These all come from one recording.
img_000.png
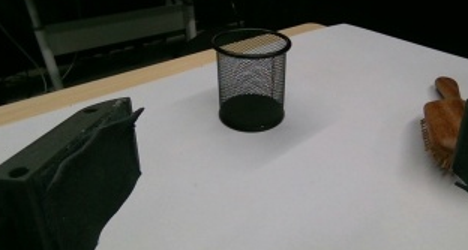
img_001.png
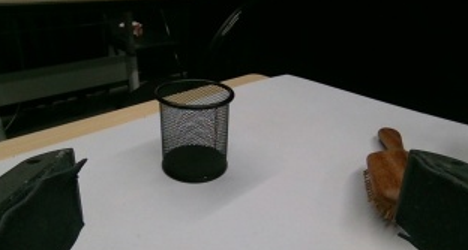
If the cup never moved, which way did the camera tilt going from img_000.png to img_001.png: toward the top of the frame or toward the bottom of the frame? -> toward the top of the frame
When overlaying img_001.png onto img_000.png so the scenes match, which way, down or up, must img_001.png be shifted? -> up
